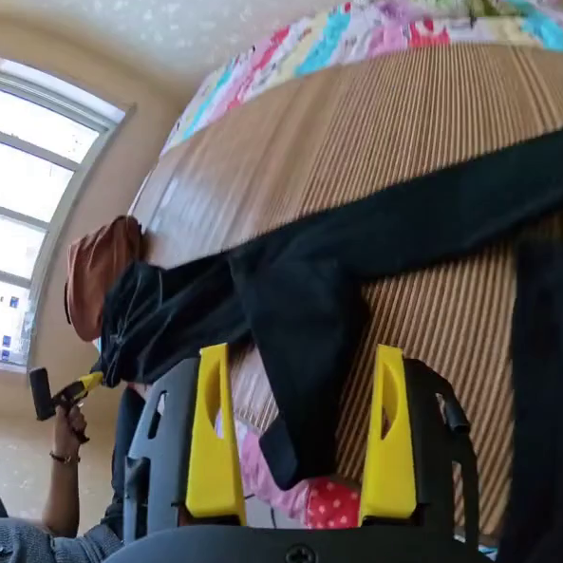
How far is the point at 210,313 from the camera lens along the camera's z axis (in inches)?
16.15

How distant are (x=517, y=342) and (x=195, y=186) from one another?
2.573 ft

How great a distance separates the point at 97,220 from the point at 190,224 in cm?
128.5

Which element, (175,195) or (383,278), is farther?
(175,195)

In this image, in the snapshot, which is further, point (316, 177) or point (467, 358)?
point (316, 177)

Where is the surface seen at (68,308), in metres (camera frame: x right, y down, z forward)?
(-0.696, 0.041, 0.721)

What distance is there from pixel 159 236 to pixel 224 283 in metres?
0.48

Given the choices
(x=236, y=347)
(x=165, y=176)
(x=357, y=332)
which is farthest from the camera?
(x=165, y=176)

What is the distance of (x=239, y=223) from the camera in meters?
0.50

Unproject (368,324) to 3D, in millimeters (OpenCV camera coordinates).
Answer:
(92, 42, 268)

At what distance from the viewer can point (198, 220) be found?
2.047ft

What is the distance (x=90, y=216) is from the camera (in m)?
1.46

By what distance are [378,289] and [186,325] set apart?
304mm

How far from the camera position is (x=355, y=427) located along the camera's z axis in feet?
0.74

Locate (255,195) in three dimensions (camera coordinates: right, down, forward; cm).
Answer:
(-4.9, -16.7, 50.9)

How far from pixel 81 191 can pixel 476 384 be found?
1999 millimetres

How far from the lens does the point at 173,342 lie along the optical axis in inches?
16.88

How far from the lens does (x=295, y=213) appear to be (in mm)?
416

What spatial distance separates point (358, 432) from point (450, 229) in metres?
0.23

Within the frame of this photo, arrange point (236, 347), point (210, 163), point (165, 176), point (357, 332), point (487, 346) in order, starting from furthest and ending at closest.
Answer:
point (165, 176) > point (210, 163) > point (236, 347) > point (357, 332) > point (487, 346)

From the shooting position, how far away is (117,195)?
1.55 metres

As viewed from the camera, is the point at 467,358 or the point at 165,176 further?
the point at 165,176

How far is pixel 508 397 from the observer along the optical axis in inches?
6.22
